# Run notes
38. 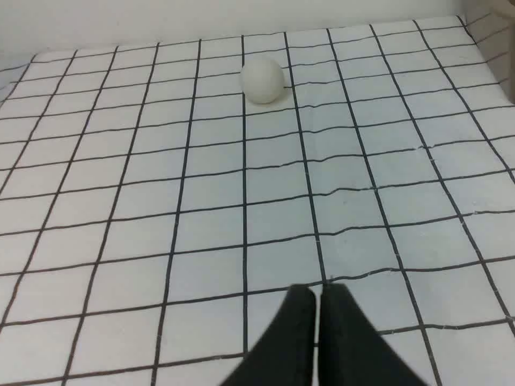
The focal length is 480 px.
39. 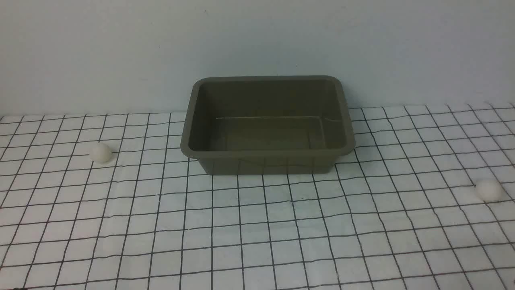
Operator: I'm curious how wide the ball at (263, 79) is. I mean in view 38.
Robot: 4.1 cm.
